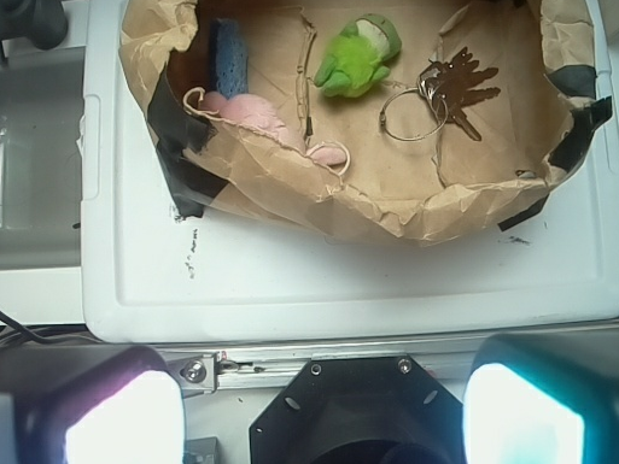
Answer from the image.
[request] What depth would a depth sensor at the camera report for point (214, 19)?
(1) 2146 millimetres
(2) 557 millimetres
(3) 284 millimetres
(4) 1094 millimetres
[reply] 3
[request] In this picture, how far from the camera is the keys at pixel (461, 83)?
(1) 98 millimetres
(2) 57 millimetres
(3) 167 millimetres
(4) 287 millimetres
[reply] 4
[request] Give an estimate of the distance between point (214, 19) and the keys at pixel (461, 83).
(1) 187 millimetres
(2) 1045 millimetres
(3) 332 millimetres
(4) 589 millimetres
[reply] 1
[request] Work out which of point (260, 119) and the grey sink at pixel (7, 176) is closer to the camera.
(1) point (260, 119)
(2) the grey sink at pixel (7, 176)
[reply] 1
